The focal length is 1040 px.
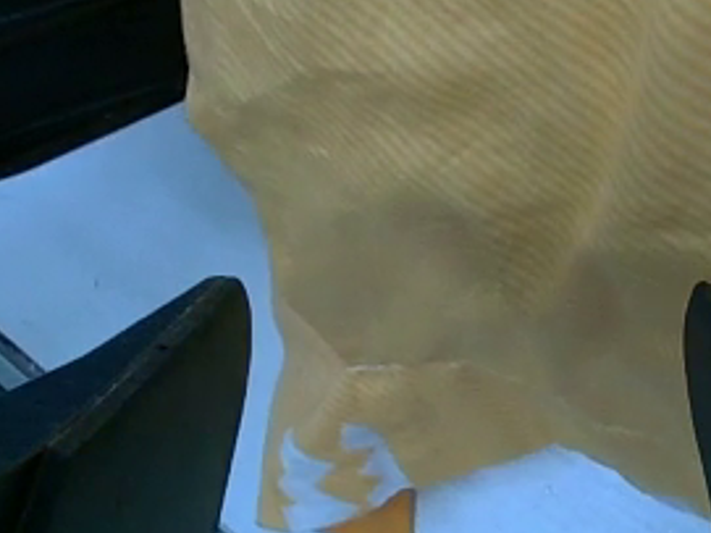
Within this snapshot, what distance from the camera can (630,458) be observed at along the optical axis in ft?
0.759

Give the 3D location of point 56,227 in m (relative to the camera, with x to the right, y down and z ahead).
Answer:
(-0.112, -0.016, 0.404)

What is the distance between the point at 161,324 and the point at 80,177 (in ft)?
0.932

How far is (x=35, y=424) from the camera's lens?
0.096 meters

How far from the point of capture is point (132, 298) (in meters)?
0.385

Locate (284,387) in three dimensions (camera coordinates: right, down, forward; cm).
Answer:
(-1.8, 3.1, 28.2)

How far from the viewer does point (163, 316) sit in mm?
132

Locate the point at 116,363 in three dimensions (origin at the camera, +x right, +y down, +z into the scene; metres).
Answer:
(-0.024, 0.010, 0.112)

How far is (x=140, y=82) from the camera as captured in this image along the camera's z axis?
0.215 meters

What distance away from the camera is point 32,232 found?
0.411 meters

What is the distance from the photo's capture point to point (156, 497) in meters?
0.115

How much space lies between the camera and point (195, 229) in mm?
367

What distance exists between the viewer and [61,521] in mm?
91
